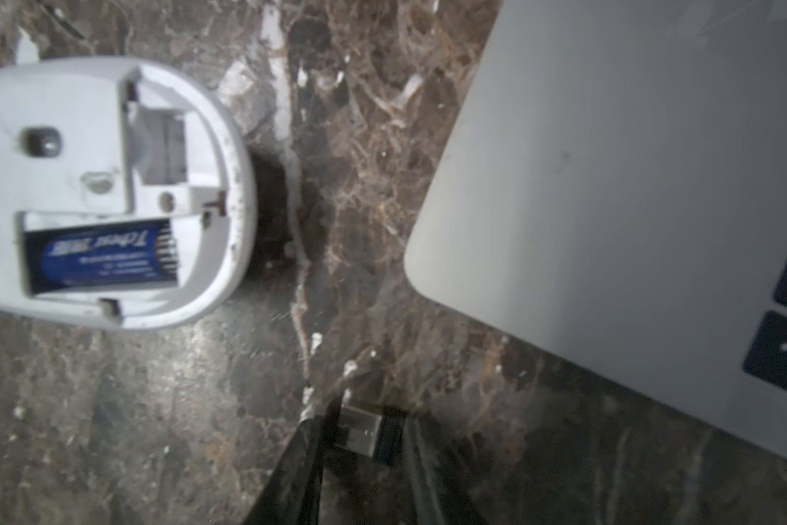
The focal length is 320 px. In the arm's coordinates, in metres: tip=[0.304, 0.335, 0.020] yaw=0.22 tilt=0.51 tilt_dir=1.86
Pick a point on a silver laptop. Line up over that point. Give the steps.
Silver laptop: at (616, 226)
Spot straight below the gripper: (361, 426)
Offset right in the image ≈ 0.070 m
Offset up in the image ≈ 0.056 m
Image right, in the arm's axes = (cos(yaw), sin(yaw)) = (cos(0.22), sin(0.22)) = (0.976, 0.218)
Image up, in the arm's axes = (-sin(yaw), cos(yaw)) = (-0.218, 0.976)
Move = offset right × image right + offset up × image up = 0.070 × (0.976, 0.218) + 0.056 × (-0.218, 0.976) = (0.056, 0.070) m
Target = tip + move = (0.304, 0.335) + (0.056, 0.070) = (0.360, 0.405) m
Length of the move = √(0.056² + 0.070²) = 0.090 m
Lined up before moving (within 0.02 m)? 0.090 ≥ 0.02, so no
